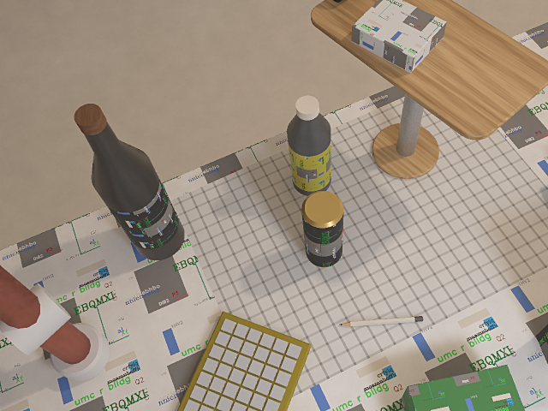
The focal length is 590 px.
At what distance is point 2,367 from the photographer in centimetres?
81.4

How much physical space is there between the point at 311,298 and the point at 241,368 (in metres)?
0.137

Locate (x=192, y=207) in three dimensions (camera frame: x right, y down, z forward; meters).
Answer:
(-0.126, 0.003, 0.911)

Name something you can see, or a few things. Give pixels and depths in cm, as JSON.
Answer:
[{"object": "box", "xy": [398, 32], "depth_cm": 69.0}, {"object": "bottle", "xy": [130, 188], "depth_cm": 70.6}, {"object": "pencil", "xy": [384, 321], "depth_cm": 79.2}, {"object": "can", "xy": [323, 228], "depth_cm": 73.1}]

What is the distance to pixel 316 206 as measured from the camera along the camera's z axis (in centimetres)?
74.0

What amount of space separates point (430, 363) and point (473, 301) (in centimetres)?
10.7

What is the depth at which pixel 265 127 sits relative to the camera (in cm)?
181.3

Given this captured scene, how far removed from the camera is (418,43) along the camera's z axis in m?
0.679

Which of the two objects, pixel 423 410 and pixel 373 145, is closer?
pixel 423 410

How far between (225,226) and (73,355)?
280 mm

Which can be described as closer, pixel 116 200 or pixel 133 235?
pixel 116 200

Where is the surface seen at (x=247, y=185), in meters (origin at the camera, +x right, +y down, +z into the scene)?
(-0.041, -0.031, 0.922)

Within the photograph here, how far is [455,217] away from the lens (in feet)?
2.833

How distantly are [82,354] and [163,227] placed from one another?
0.193m

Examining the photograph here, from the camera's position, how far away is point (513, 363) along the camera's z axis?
2.486 feet

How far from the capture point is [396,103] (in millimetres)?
973

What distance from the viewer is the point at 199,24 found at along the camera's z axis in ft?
6.729

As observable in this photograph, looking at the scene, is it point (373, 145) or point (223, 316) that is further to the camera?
point (373, 145)
